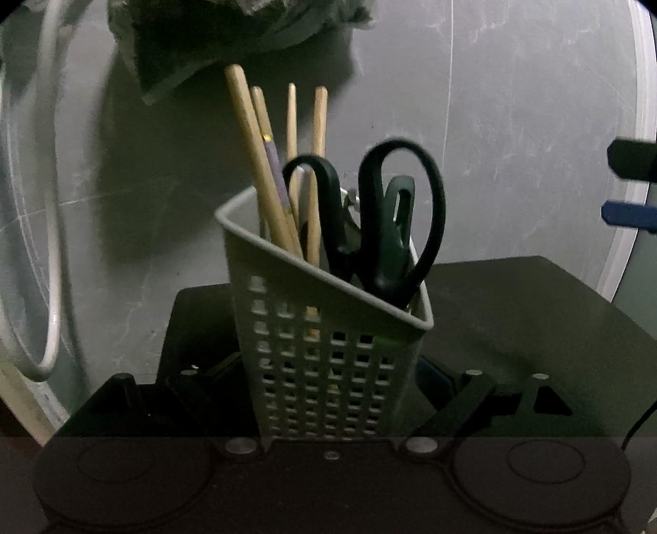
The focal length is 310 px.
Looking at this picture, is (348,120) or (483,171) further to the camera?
(483,171)

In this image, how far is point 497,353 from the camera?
0.971 ft

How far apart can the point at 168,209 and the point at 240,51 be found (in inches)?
8.58

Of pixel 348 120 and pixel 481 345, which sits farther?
pixel 348 120

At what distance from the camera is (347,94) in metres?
0.334

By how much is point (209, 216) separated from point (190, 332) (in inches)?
5.90

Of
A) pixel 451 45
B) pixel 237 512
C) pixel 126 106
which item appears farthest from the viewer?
pixel 451 45

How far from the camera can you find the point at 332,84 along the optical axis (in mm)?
323

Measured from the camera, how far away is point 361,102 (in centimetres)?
34.3

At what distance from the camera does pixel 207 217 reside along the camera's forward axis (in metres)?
0.366

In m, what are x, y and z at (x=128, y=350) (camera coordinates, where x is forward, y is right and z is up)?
(0.421, -0.344, -0.109)

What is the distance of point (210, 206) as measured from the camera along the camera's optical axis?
0.360 m

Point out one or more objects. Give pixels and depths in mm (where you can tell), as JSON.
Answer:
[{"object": "white utensil basket", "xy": [324, 369]}, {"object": "dark countertop", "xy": [513, 321], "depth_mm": 348}]

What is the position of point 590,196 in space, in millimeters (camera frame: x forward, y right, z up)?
(548, 633, 220)

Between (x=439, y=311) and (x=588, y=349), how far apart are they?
216mm

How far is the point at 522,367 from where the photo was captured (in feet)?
0.905

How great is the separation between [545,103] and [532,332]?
0.428 meters

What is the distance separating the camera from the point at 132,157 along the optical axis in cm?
29.4
